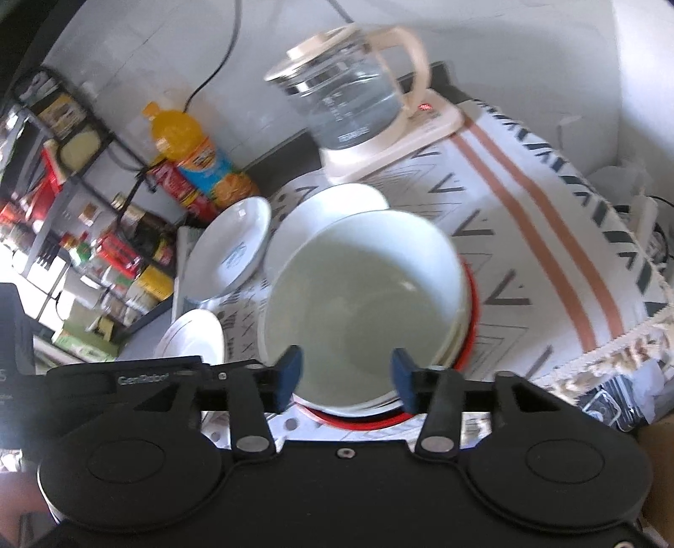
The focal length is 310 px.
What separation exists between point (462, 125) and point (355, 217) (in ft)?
0.96

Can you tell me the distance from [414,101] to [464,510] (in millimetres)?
496

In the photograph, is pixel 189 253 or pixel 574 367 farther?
pixel 189 253

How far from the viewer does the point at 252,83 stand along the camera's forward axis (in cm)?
47.3

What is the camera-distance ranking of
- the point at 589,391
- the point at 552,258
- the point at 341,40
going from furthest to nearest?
the point at 341,40
the point at 552,258
the point at 589,391

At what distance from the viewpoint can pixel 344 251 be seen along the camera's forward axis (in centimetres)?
27.3

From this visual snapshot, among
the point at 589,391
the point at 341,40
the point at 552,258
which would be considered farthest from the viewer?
the point at 341,40

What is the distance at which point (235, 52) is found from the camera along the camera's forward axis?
0.42 m

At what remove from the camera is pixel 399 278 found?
0.27 meters

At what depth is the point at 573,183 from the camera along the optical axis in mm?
272

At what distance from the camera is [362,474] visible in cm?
5.0

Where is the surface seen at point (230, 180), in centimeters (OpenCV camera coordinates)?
(-21.1, -18.2, 53.3)

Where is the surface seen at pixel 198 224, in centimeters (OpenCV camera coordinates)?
(-30.8, -11.5, 60.3)

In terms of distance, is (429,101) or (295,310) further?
(429,101)

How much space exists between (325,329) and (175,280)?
1.217 ft

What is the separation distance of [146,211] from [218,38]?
366 millimetres

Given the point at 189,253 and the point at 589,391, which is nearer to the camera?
the point at 589,391

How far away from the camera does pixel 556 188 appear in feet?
0.92

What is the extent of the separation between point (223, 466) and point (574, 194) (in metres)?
0.37

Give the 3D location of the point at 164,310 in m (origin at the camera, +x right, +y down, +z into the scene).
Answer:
(-0.375, 0.063, 0.571)

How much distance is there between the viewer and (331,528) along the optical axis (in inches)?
1.45

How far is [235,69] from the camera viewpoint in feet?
1.45

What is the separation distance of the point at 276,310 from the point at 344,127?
276 mm
